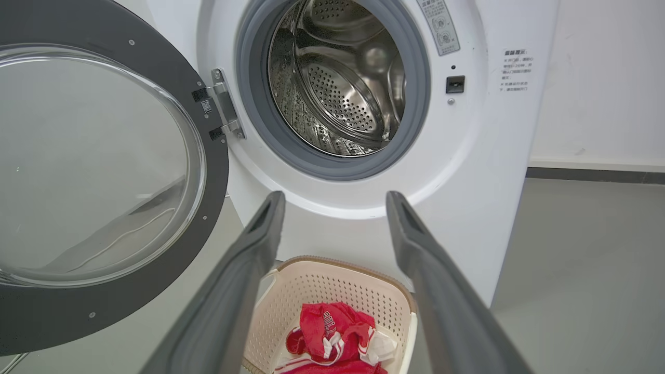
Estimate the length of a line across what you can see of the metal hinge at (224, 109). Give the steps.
Physical span ≈ 12.1 cm
Edges: (211, 71), (232, 132)
Span in pixels = √((232 − 211)² + (132 − 71)²) = 65 px
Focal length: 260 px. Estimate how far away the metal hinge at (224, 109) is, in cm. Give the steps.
Depth = focal length × physical span / span in pixels = 260 × 12.1 / 65 = 48.4 cm
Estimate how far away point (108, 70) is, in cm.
36.7
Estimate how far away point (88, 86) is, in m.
0.356
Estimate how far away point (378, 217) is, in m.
0.499
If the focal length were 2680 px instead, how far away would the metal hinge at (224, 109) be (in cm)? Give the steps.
Depth = focal length × physical span / span in pixels = 2680 × 12.1 / 65 = 498.9 cm
